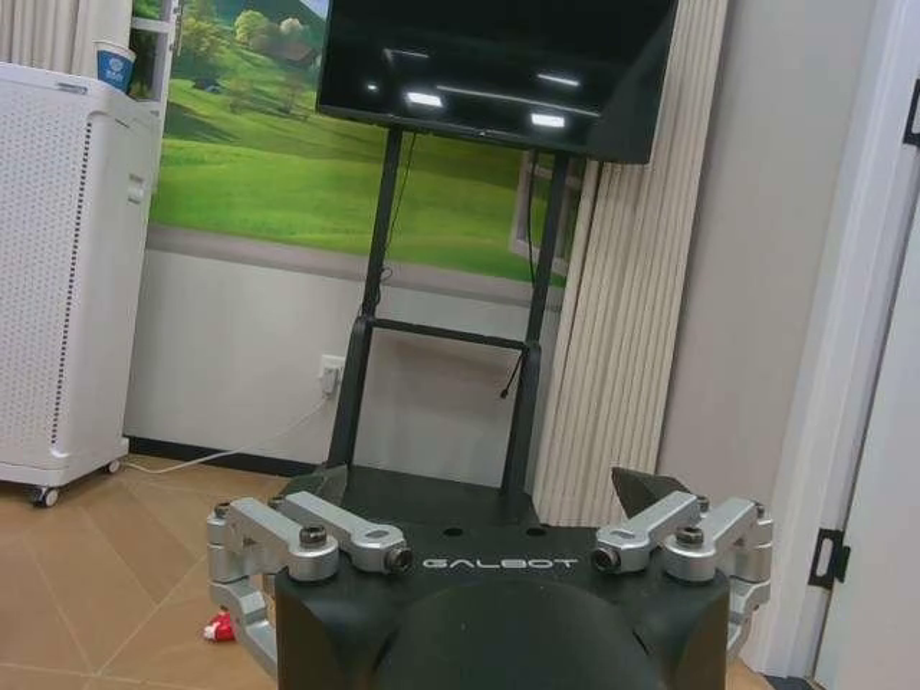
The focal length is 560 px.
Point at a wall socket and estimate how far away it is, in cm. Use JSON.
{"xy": [331, 365], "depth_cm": 187.1}
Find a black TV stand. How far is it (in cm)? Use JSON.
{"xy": [515, 499], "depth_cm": 159.1}
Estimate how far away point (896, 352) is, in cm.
109.8
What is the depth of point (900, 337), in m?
1.093
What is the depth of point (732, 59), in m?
1.683
